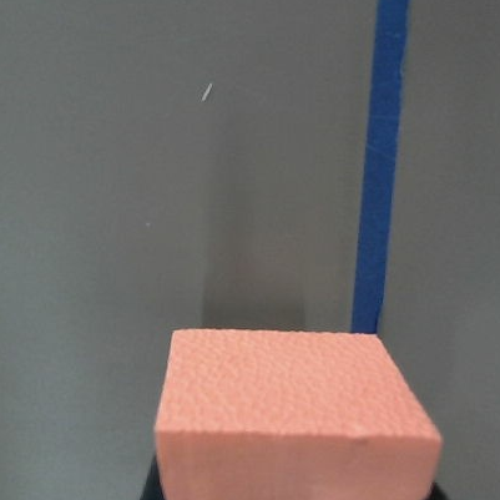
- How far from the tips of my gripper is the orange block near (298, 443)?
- roughly 5.1 cm
